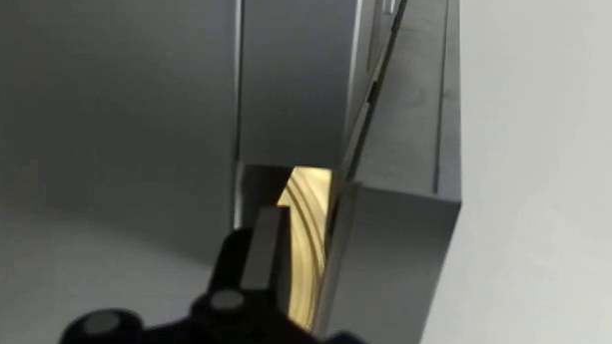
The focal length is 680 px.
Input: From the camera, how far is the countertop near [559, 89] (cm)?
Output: 38.3 centimetres.
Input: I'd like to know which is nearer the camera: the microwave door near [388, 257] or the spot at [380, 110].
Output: The microwave door near [388, 257] sits closer.
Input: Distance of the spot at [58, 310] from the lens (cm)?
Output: Roughly 18.0 centimetres.
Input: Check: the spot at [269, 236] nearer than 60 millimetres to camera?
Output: no
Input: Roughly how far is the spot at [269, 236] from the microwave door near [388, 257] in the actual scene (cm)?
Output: ~3.0 centimetres
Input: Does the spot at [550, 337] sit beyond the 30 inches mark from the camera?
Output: no
